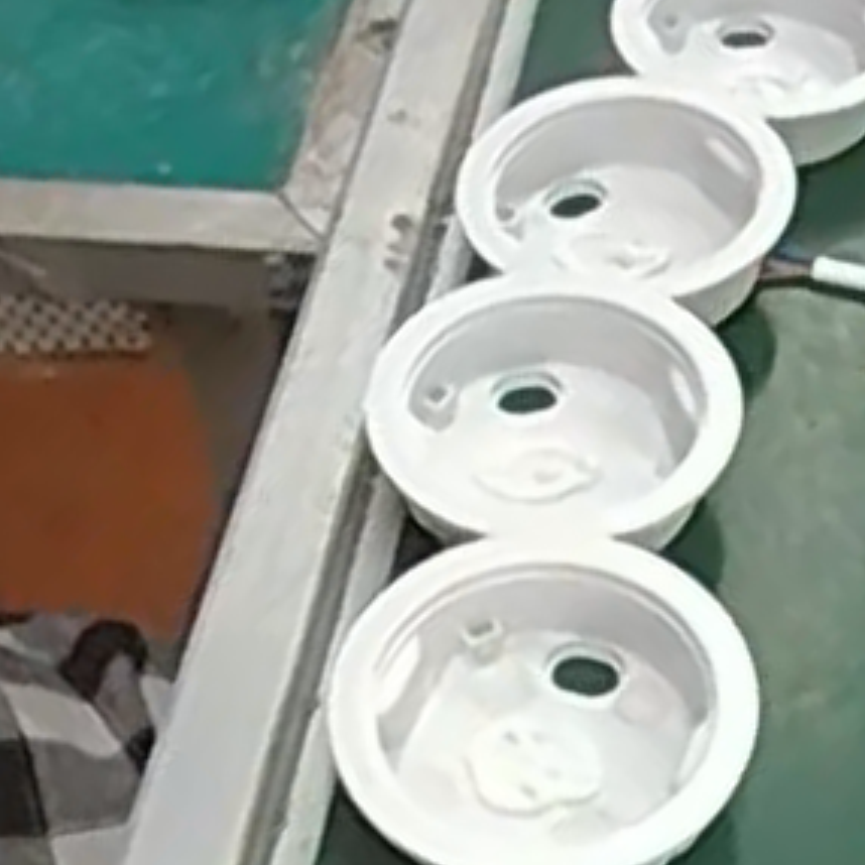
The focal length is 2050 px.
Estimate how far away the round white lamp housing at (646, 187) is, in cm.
46.0
